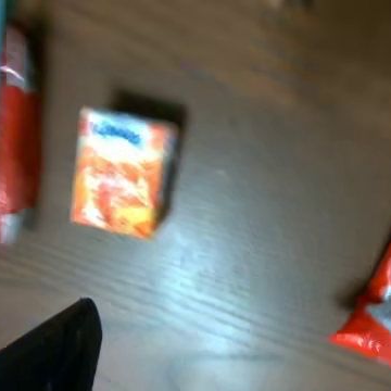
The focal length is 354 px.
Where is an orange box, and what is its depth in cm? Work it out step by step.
Position in the image: (123, 172)
Opposite edges: (110, 231), (132, 114)
Apparent size = √((132 - 110)² + (231 - 114)²) = 119 px
True size ≈ 7.4 cm
Depth = focal length × true size / apparent size = 354 × 7.4 / 119 = 22.0 cm
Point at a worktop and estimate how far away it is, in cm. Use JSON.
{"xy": [272, 186], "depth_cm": 23.3}
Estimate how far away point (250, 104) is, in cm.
22.2
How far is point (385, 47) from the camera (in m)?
0.207
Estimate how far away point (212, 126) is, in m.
0.227
